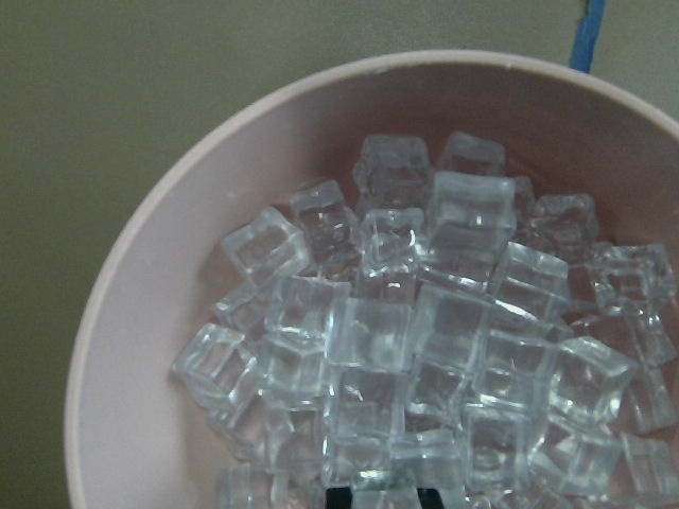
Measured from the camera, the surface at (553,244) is 0.17 m away.
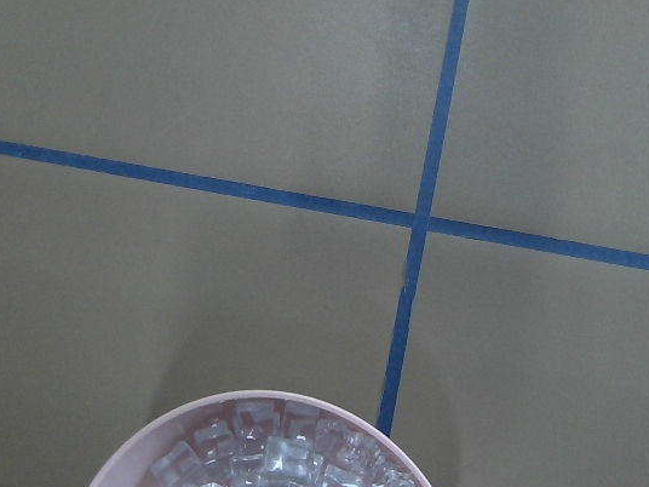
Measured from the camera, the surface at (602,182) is 0.37 m away.
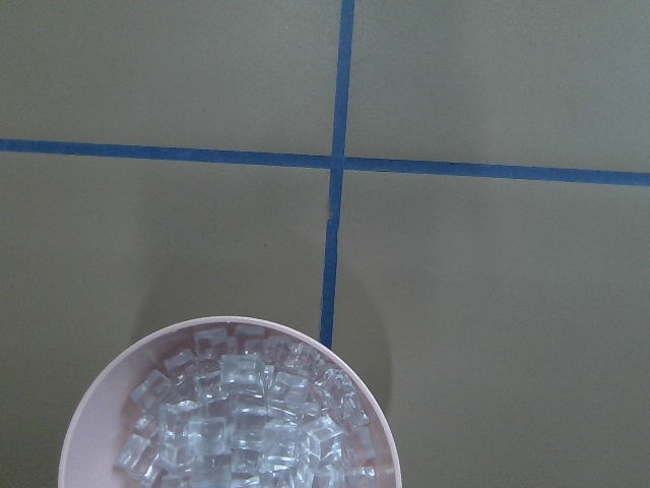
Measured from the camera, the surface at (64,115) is 0.38 m away.
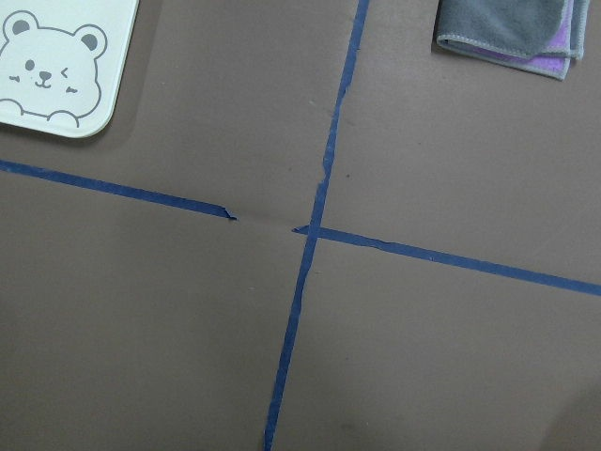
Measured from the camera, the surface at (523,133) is 0.41 m away.
